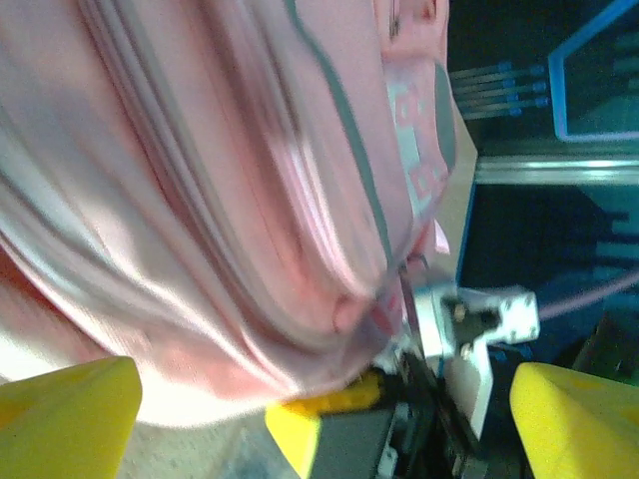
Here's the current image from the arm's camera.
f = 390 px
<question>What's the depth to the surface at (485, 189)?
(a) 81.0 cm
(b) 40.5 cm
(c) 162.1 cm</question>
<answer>a</answer>
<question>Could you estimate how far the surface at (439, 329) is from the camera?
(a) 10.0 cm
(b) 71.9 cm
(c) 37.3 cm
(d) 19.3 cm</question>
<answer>d</answer>
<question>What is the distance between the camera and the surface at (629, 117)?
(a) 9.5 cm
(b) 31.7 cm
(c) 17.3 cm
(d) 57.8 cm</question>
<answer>d</answer>
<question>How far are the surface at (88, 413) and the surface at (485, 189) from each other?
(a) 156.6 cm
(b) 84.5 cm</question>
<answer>b</answer>
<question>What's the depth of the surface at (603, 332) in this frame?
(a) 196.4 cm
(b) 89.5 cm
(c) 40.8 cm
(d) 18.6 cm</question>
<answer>d</answer>
